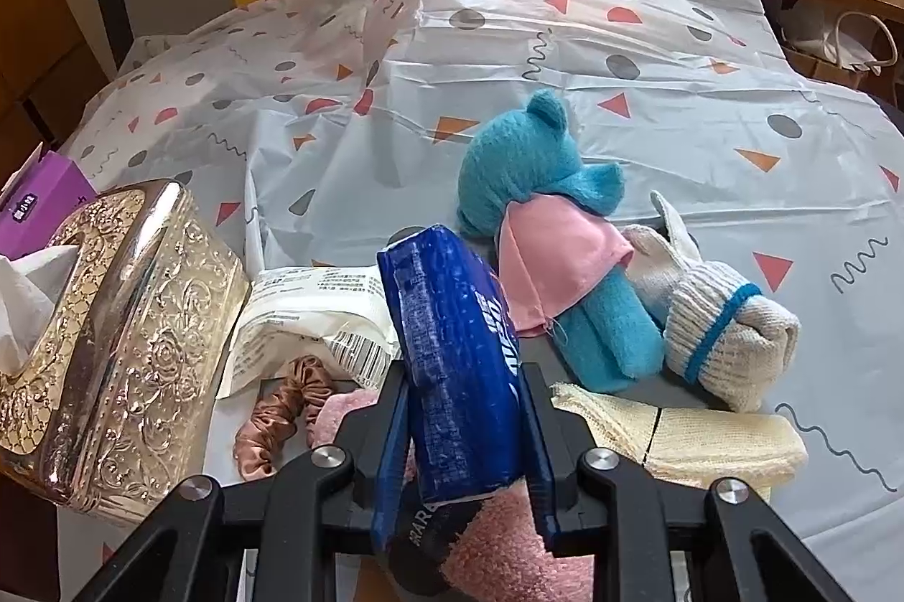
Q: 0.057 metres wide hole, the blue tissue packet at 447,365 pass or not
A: yep
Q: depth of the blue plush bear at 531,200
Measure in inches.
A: Roughly 8 inches from the viewpoint.
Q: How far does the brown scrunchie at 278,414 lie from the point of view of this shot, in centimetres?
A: The camera is 19 centimetres from the brown scrunchie at 278,414.
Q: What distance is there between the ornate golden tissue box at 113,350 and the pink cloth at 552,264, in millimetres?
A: My estimate is 195 millimetres.
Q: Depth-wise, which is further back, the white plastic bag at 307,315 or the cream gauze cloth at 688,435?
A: It's the white plastic bag.
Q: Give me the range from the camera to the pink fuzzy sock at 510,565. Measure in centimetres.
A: The pink fuzzy sock at 510,565 sits about 11 centimetres away.
